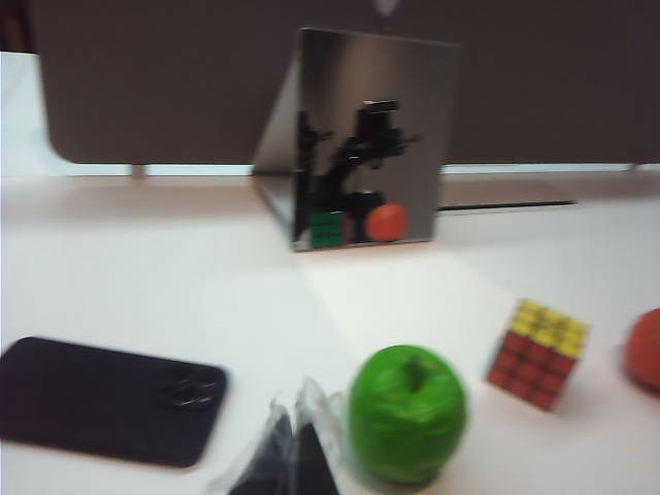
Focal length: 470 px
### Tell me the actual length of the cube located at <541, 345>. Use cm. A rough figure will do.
Around 8 cm

